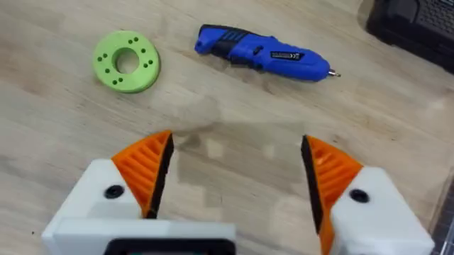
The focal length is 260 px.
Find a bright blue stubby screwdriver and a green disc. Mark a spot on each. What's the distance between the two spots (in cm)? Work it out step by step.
Bright blue stubby screwdriver: pixel (256, 50), depth: about 37.2 cm
Green disc: pixel (123, 41), depth: about 36.7 cm
Difference across the image: about 18.8 cm
Depth difference = 37.2 - 36.7 = 0.5 cm
Total distance = sqrt(difference across the image^2 + depth difference^2) = sqrt(18.8^2 + 0.5^2) = 18.8 cm
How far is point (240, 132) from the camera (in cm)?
40.5
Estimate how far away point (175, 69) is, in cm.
39.5
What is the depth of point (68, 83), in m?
0.374
